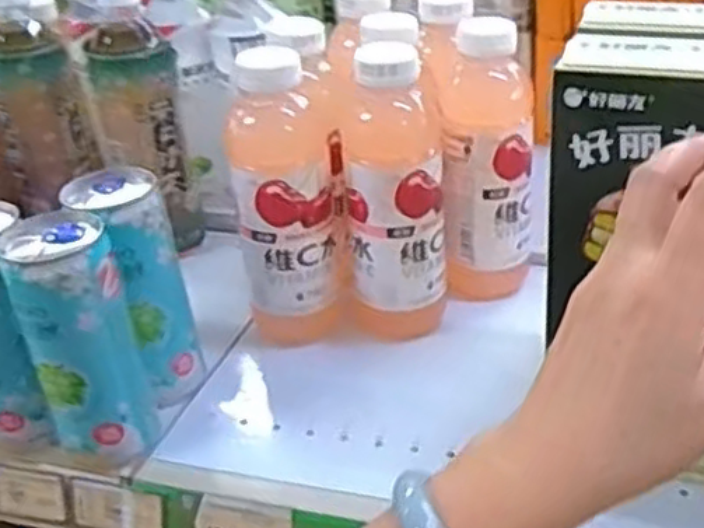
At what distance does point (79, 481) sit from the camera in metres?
0.54

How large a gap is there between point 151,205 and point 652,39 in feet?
0.97

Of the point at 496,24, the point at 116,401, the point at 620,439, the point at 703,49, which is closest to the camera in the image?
the point at 620,439

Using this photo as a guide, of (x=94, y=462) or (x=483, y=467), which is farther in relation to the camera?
(x=94, y=462)

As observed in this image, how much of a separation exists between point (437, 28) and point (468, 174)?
11.6cm

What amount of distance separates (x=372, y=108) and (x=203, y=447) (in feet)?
0.78

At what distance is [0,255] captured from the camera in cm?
49.7

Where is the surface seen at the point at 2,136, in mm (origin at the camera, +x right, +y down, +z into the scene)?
(-276, -101, 744)

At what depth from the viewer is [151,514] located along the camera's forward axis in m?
0.53

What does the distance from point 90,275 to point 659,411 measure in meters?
0.31

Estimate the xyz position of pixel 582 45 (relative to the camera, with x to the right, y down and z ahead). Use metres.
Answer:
(0.112, -0.106, 0.424)

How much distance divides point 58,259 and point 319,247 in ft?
0.60

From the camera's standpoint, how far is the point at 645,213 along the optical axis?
0.32 m

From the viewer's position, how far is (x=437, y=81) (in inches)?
25.08

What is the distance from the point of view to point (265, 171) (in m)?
0.59

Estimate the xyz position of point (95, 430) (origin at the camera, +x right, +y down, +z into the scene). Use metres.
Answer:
(-0.147, 0.096, 0.531)

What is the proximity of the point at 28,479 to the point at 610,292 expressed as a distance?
397mm

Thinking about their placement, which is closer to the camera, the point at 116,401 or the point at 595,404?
the point at 595,404

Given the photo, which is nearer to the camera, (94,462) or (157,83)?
(94,462)

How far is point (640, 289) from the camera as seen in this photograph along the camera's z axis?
0.30 metres

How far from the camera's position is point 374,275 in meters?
0.61

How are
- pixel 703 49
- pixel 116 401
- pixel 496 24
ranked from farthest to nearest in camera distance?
pixel 496 24 > pixel 116 401 > pixel 703 49

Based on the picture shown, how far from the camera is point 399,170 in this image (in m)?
0.57
